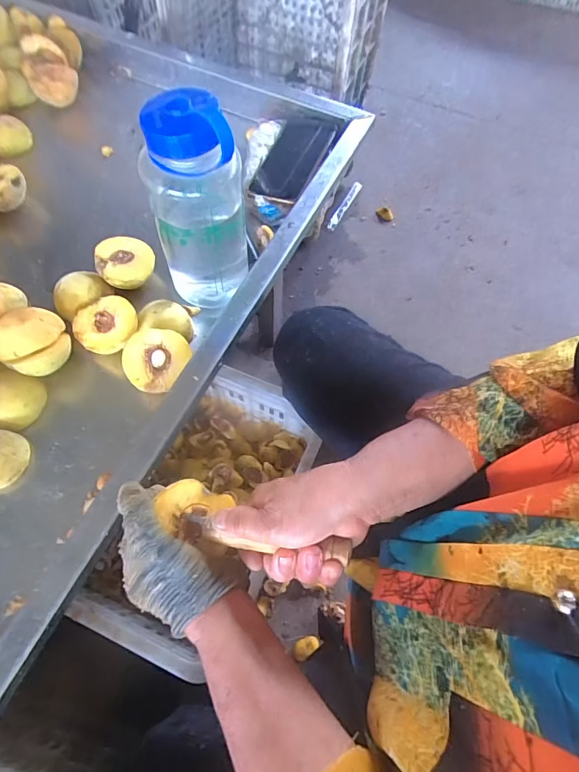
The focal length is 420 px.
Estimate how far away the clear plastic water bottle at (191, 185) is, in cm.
41.5
